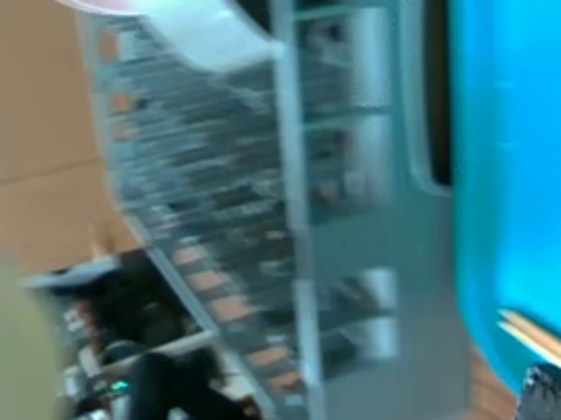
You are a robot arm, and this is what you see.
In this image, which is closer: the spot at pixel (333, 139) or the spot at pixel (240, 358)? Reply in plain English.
The spot at pixel (333, 139) is closer.
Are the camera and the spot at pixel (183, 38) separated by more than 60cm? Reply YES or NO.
NO.
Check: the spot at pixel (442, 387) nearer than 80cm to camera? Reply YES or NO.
YES.
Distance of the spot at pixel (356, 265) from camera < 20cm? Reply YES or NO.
NO.
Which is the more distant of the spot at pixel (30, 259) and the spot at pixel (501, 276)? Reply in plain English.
The spot at pixel (30, 259) is the farther one.
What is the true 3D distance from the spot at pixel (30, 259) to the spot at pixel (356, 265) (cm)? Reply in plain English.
approx 70.3cm
